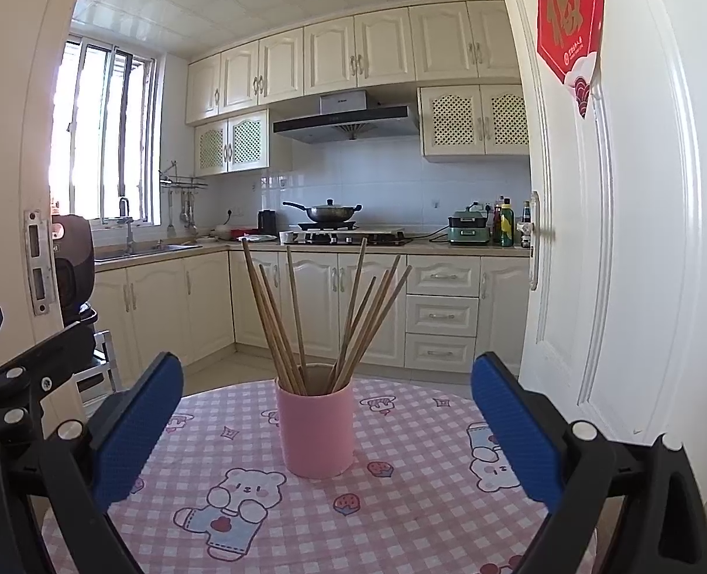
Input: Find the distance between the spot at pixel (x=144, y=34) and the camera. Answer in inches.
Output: 69.3 in
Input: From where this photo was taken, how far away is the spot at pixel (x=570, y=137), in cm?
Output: 56.2 cm
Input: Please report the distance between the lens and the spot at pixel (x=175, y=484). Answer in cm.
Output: 31.1 cm
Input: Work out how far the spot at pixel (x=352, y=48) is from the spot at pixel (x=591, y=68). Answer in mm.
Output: 1931 mm
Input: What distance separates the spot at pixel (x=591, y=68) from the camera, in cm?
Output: 39.3 cm
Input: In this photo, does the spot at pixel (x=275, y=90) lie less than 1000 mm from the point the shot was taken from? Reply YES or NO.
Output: NO
